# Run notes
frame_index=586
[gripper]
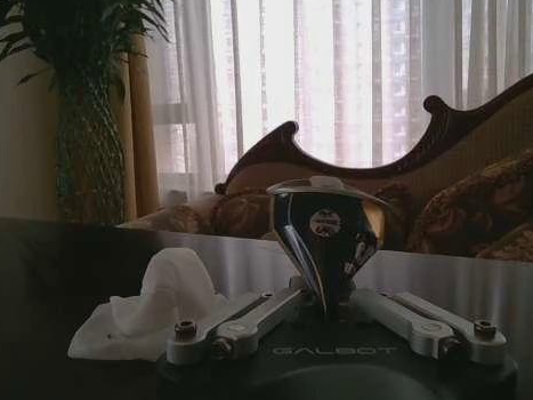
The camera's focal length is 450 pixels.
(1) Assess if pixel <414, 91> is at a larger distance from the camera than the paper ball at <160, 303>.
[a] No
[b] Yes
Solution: b
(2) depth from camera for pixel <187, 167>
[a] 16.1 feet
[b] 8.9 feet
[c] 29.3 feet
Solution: b
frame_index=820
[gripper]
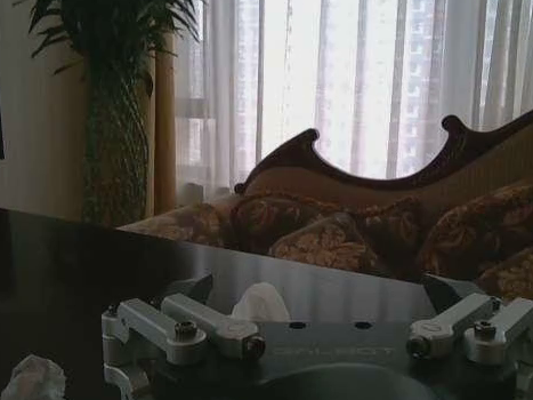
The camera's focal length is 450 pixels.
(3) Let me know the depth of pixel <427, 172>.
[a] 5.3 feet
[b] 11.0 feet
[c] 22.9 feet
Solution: a
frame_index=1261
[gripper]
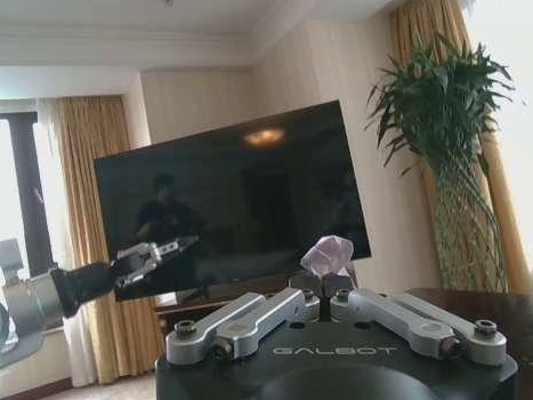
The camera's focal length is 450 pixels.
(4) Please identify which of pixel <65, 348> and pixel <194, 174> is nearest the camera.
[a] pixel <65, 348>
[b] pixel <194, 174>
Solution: b
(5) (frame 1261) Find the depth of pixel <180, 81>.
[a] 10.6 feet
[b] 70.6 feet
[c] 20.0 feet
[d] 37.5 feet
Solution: a
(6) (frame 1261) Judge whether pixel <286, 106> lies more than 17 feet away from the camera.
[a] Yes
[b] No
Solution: b
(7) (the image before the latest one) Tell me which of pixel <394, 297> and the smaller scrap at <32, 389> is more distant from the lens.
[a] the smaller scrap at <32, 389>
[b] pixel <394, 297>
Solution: b
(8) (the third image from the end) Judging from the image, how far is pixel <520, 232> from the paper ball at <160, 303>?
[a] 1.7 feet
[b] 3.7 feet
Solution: b
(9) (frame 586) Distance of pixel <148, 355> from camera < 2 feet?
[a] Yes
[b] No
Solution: a
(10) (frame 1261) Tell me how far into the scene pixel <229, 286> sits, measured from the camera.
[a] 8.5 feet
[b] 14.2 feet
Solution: a
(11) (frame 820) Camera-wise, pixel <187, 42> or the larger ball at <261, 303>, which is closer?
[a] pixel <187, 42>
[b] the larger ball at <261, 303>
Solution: b
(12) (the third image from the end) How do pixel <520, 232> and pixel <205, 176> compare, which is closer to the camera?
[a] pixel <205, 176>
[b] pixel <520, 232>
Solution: b
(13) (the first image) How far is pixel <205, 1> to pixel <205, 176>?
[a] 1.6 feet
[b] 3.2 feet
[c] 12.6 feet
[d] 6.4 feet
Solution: b
